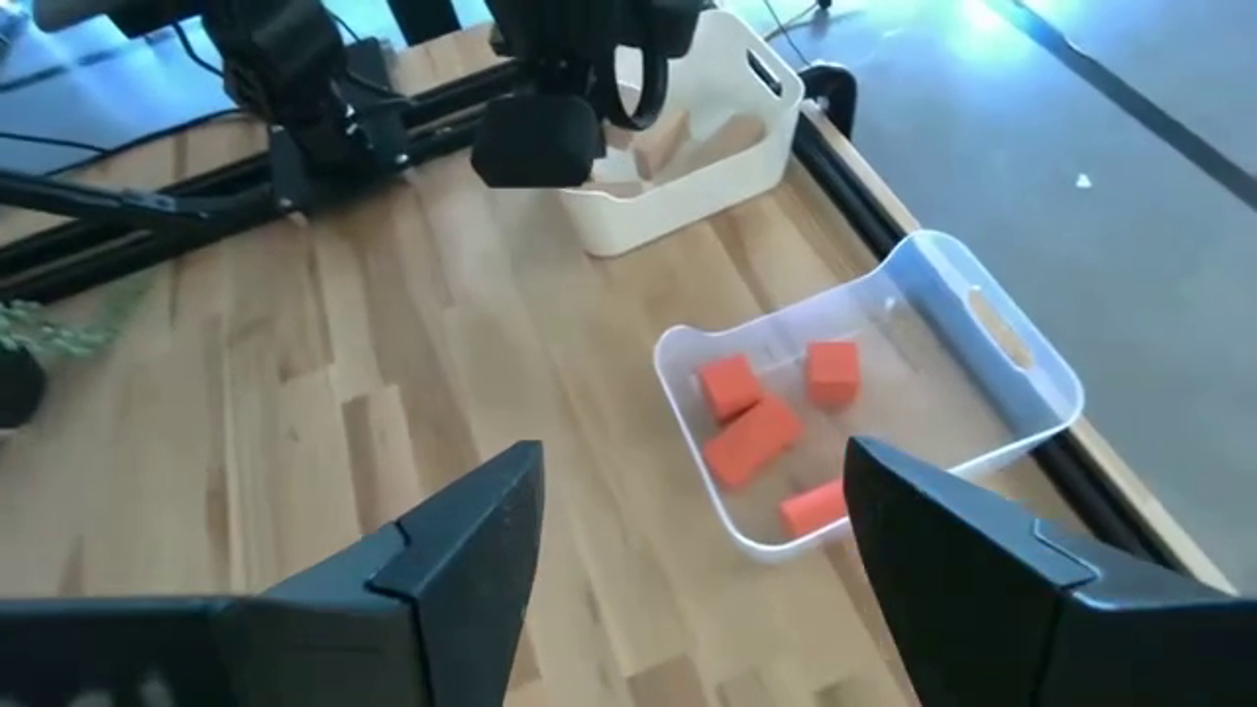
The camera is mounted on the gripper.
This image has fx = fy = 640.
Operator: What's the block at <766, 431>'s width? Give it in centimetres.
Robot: My estimate is 3.5 centimetres.
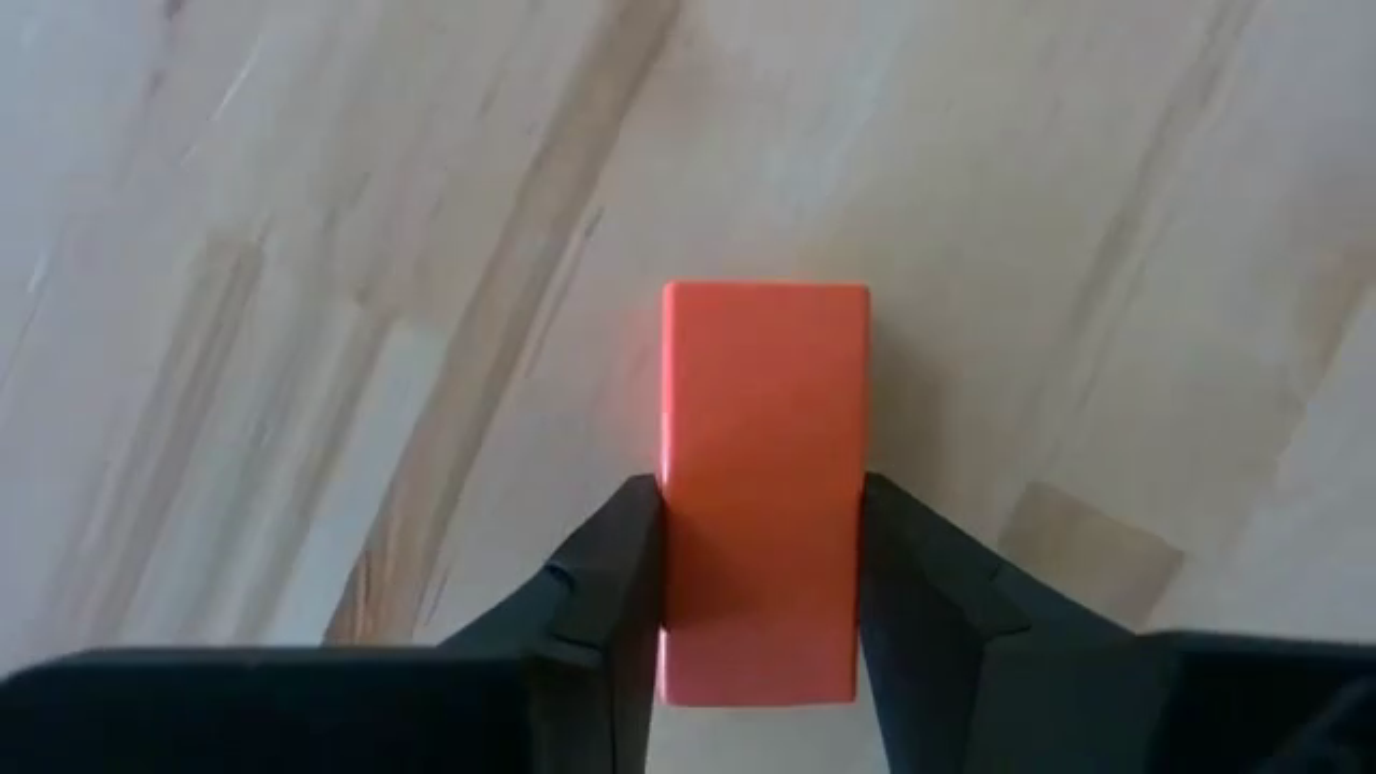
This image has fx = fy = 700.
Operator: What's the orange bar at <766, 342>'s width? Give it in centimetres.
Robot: My estimate is 2.6 centimetres.
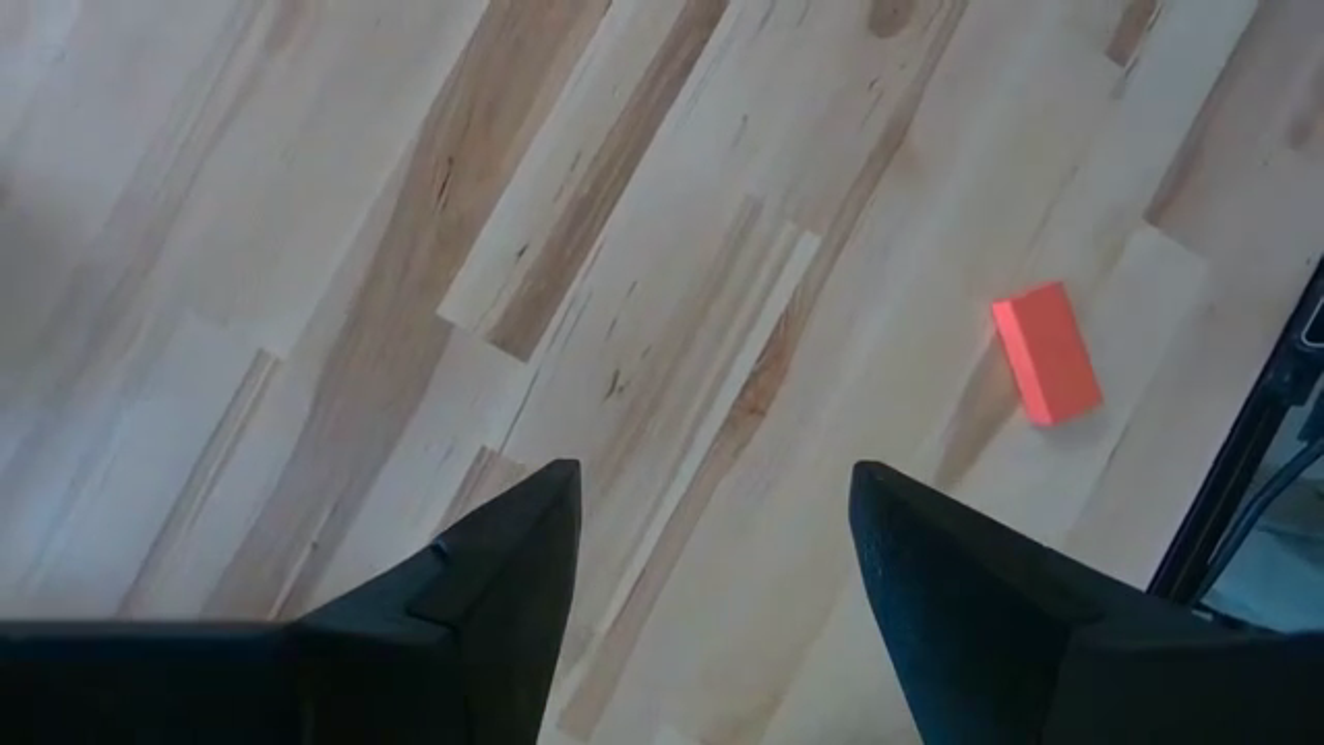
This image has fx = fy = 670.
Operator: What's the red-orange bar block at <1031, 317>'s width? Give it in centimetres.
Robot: My estimate is 3.3 centimetres.
